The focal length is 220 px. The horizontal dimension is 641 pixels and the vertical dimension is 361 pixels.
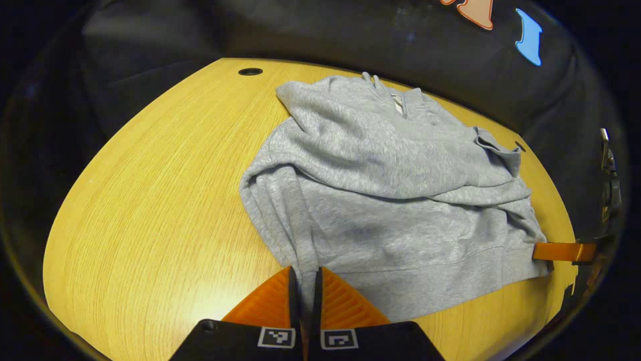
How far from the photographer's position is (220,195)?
18.3cm

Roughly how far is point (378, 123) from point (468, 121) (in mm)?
412

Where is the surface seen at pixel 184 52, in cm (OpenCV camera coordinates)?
(-33.8, -37.7, 36.4)

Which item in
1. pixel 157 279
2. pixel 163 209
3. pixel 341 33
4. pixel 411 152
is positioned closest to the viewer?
pixel 157 279

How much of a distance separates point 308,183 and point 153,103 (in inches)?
13.88

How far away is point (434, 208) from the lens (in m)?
0.200

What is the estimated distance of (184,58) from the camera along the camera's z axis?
0.380m

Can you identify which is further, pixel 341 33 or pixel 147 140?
pixel 341 33

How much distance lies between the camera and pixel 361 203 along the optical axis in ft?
0.630

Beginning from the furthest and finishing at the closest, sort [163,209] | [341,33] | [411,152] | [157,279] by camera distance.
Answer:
[341,33] > [411,152] > [163,209] > [157,279]

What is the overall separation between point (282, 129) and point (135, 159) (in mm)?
196

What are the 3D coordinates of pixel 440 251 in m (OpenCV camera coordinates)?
(0.111, 0.073, 0.163)

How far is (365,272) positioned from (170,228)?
0.170m

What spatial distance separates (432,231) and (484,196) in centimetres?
11.4

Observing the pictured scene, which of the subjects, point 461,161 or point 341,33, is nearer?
point 461,161

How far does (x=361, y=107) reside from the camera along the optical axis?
33.3 centimetres

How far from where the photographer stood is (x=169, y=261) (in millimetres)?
130

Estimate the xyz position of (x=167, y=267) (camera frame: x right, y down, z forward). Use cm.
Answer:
(-12.4, 8.0, 12.6)

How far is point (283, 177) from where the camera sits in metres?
0.192

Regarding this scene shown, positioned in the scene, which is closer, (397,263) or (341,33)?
(397,263)

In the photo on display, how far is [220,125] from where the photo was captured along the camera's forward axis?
254mm

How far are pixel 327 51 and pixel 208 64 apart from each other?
31.3 cm

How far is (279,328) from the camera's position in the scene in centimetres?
6.9
